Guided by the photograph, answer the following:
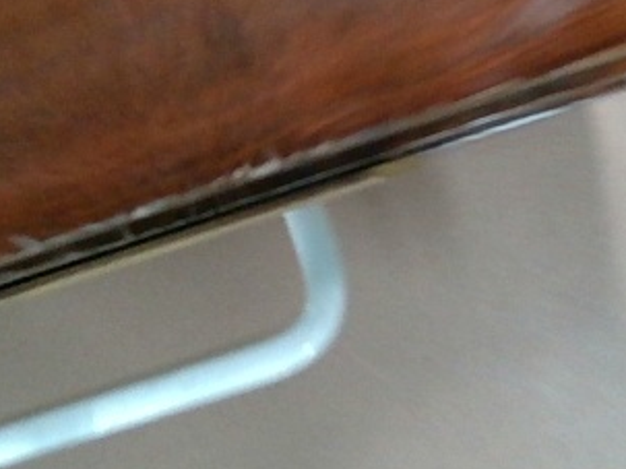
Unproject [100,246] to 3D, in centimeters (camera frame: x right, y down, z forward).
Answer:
(-3.0, 0.2, 11.6)

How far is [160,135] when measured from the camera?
93 millimetres

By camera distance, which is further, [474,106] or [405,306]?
[405,306]

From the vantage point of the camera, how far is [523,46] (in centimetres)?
8.7

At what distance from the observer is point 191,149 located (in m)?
0.093

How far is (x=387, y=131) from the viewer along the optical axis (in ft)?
0.313

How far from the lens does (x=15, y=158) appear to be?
0.096 m

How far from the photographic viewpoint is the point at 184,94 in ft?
0.302

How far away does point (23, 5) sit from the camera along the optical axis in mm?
94

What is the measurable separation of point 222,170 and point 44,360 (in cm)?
25.5

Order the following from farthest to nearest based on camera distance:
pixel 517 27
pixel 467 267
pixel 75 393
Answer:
1. pixel 75 393
2. pixel 467 267
3. pixel 517 27

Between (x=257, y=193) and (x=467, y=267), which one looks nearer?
(x=257, y=193)

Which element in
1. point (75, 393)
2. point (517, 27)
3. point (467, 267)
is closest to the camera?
point (517, 27)

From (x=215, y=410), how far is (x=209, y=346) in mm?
25

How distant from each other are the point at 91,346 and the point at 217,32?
25.2cm

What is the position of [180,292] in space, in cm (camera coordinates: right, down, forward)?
(-5.1, 2.2, 31.6)

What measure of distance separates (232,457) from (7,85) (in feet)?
0.807

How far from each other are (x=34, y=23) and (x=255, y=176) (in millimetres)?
30

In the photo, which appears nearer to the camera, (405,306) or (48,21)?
(48,21)

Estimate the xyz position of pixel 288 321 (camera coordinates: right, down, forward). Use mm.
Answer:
(-9, 33, 312)

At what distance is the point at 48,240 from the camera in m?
0.102

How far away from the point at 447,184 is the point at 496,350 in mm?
66

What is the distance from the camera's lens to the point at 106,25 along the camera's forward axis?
0.093 meters
